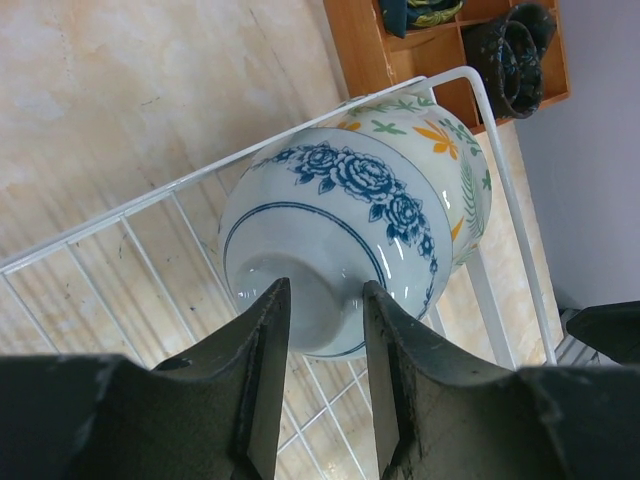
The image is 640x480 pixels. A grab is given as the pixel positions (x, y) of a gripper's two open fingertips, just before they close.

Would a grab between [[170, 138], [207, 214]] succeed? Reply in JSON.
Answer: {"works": true}

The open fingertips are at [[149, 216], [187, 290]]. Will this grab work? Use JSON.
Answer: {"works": false, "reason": "finger_hits_object"}

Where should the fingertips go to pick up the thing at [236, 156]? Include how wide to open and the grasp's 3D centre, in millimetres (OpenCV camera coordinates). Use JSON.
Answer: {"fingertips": [[161, 156], [189, 209]], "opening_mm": 25, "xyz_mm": [-66, -25, 171]}

